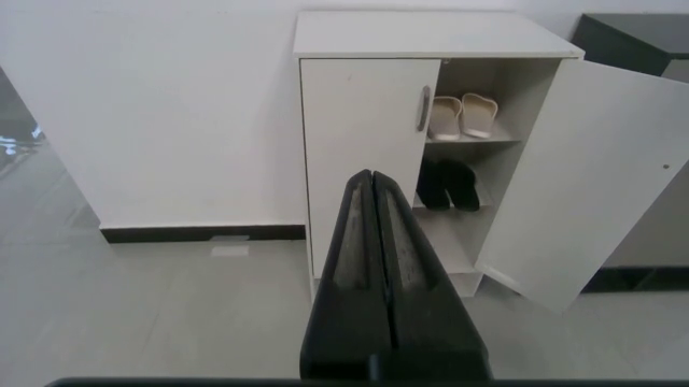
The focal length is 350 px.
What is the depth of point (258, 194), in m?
1.04
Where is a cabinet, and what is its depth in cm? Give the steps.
Location: (432, 31)
Edge pixels: (305, 132), (671, 179)
Apparent size = √((671 − 305)² + (179 − 132)²) = 369 px
Physical size ≈ 61.7 cm
Distance from the camera = focal length × physical size ÷ apparent size = 350 × 61.7 ÷ 369 = 58.5 cm
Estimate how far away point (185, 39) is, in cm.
74.5
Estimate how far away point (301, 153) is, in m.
0.66
